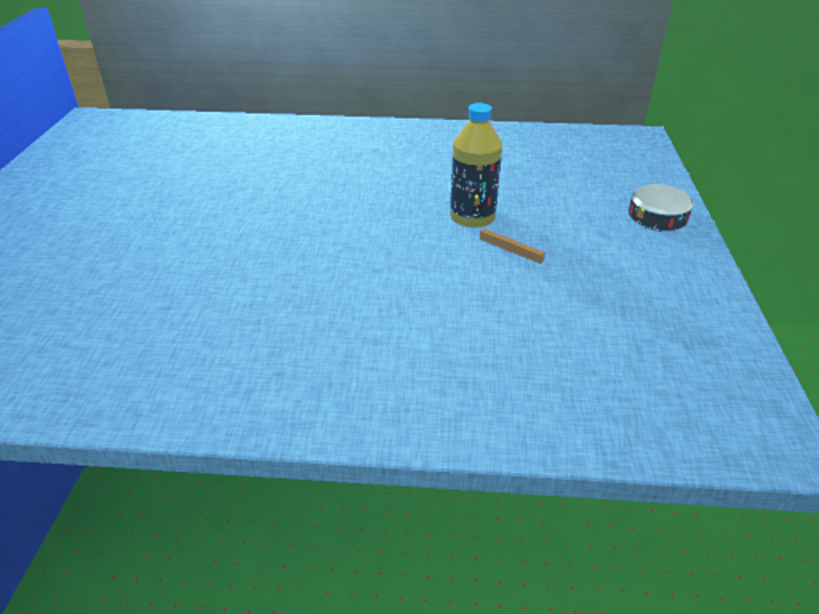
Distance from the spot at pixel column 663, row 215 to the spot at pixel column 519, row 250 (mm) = 215
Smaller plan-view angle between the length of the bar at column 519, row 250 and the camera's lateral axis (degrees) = 38
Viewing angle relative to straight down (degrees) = 51
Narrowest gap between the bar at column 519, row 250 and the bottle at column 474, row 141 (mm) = 25
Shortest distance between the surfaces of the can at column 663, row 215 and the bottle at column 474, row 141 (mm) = 195
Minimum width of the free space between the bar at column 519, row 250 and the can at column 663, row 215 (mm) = 174
